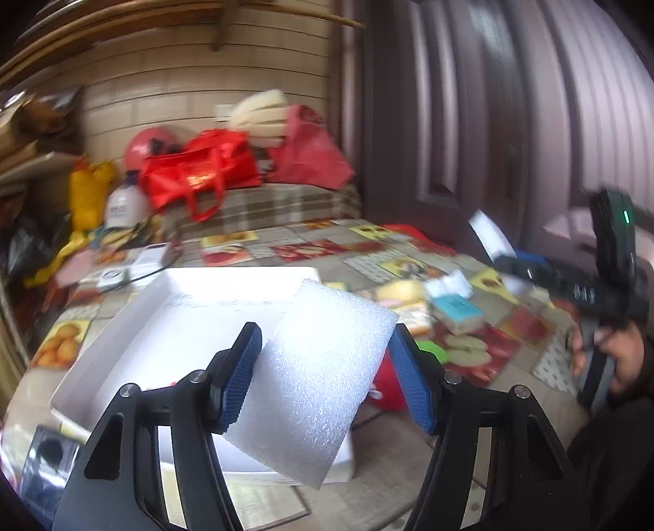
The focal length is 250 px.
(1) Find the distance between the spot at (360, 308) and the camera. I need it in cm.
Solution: 10.9 cm.
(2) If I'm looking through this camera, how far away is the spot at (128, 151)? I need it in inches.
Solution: 25.3 in.
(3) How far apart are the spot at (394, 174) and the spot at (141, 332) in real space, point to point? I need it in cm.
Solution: 105.1 cm.
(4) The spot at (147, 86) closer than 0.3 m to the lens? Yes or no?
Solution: No.
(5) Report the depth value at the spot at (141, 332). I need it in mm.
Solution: 255 mm.
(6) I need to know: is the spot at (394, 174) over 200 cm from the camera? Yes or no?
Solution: No.
